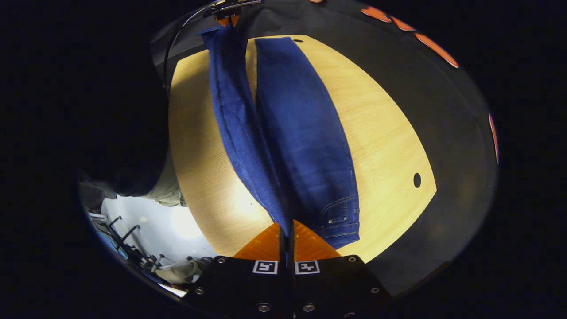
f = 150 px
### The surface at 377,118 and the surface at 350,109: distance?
6.6 cm.

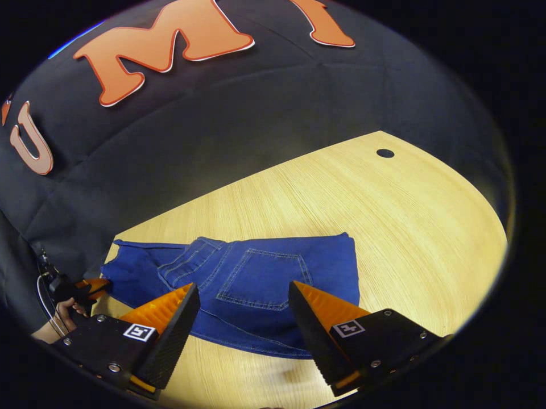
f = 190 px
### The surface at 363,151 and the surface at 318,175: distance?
18.7 cm.

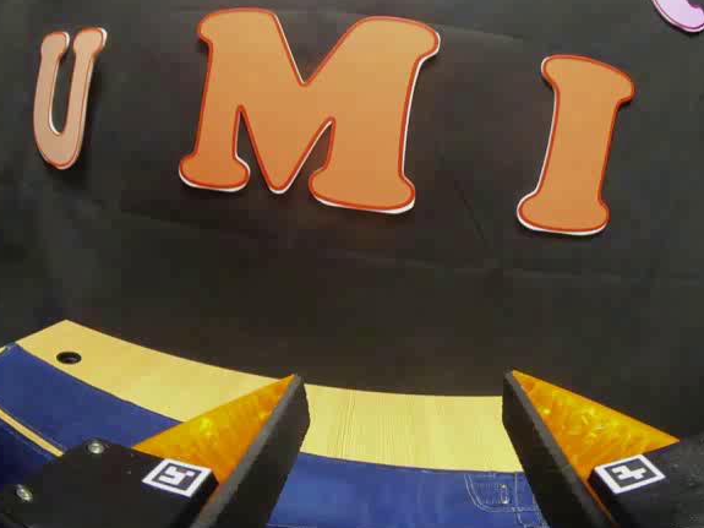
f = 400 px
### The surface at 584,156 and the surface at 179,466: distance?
53.7 cm.

